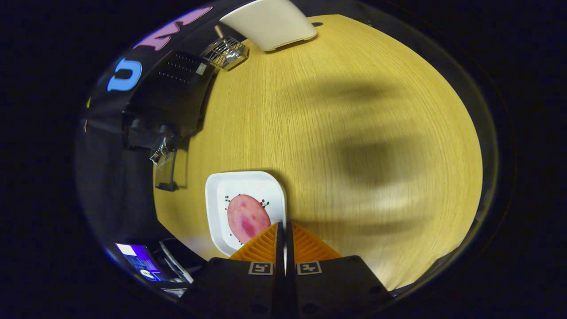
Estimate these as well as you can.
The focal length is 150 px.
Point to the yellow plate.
Not in the image.
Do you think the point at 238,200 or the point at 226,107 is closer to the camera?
The point at 238,200.
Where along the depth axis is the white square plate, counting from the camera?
21.9 cm.
